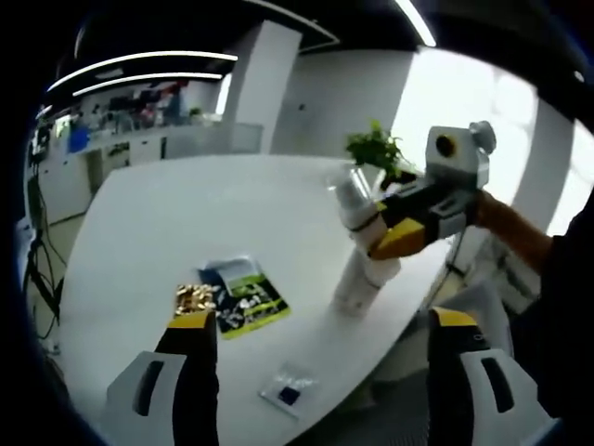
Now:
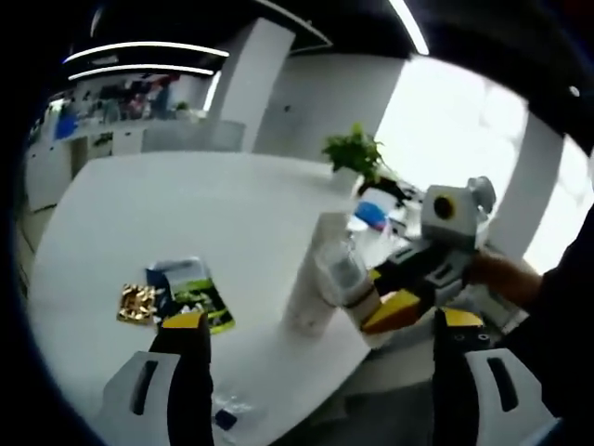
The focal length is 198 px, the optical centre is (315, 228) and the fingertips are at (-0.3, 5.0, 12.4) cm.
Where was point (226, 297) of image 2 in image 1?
[280, 288]
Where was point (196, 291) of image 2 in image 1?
[250, 285]
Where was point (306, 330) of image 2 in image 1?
[354, 310]
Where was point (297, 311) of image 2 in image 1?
[346, 295]
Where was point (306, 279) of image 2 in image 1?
[354, 266]
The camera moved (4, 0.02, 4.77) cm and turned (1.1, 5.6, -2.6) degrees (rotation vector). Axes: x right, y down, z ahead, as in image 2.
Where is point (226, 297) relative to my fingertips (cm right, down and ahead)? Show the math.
In image 1: (280, 288)
Lens distortion: too large to triangulate
Estimated depth ≈ 27.1 cm
Right of the camera ≈ -13.8 cm
Down from the camera ≈ 10.7 cm
Offset = (right, down, depth) − fingertips = (-13.8, 10.7, 27.1) − (-0.3, 5.0, 12.4) = (-13.5, 5.7, 14.7) cm
Between the fingers? no
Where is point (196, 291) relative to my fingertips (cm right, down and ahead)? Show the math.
In image 1: (250, 285)
Lens distortion: too large to triangulate
Estimated depth ≈ 25.2 cm
Right of the camera ≈ -18.4 cm
Down from the camera ≈ 9.6 cm
Offset = (right, down, depth) − fingertips = (-18.4, 9.6, 25.2) − (-0.3, 5.0, 12.4) = (-18.1, 4.6, 12.8) cm
Between the fingers? no
